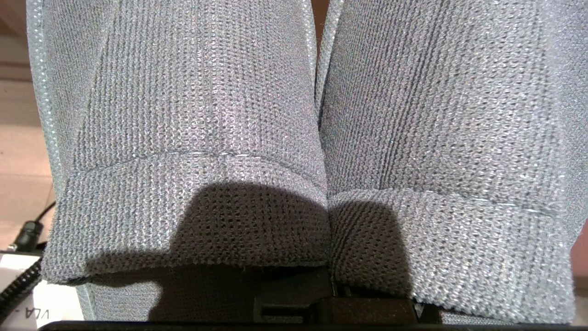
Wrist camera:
Measured from the camera, the spot at x=32, y=200 is 661 millimeters away.
The straight-line distance between the spot at x=17, y=259 and the spot at x=38, y=213 is 321 millimeters.
From the lens, the spot at x=16, y=111 is about 726 millimeters away.
The spot at x=31, y=265 appears at a camera distance of 396 millimeters.
In camera coordinates, the spot at x=21, y=169 has a depth of 682 millimeters.
The camera is separated from the spot at x=38, y=213 by 653 millimeters.
Between the spot at x=17, y=259 and the spot at x=22, y=109, the object deeper in the scene is the spot at x=22, y=109.
